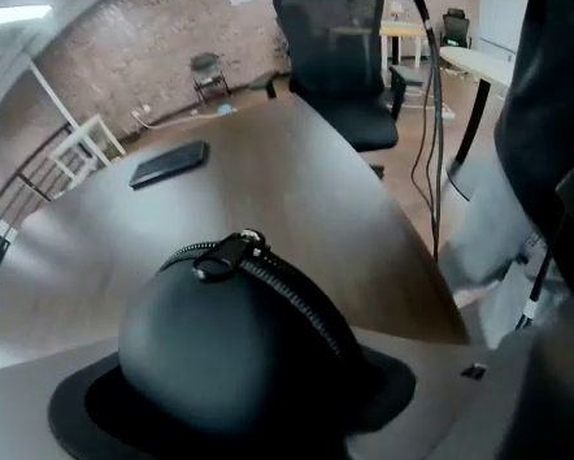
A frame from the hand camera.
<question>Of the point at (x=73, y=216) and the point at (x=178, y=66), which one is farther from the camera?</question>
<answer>The point at (x=178, y=66).</answer>
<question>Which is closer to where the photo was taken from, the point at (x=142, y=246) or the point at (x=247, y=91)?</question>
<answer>The point at (x=142, y=246).</answer>
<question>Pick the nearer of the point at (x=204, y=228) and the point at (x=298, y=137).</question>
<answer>The point at (x=204, y=228).</answer>
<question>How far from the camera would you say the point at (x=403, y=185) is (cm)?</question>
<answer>Approx. 116.4 centimetres.</answer>
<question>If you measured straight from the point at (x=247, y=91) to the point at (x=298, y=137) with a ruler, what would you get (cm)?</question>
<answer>Approx. 322.5 centimetres.</answer>
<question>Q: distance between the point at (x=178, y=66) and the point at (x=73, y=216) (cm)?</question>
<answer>Approx. 332.0 centimetres.</answer>
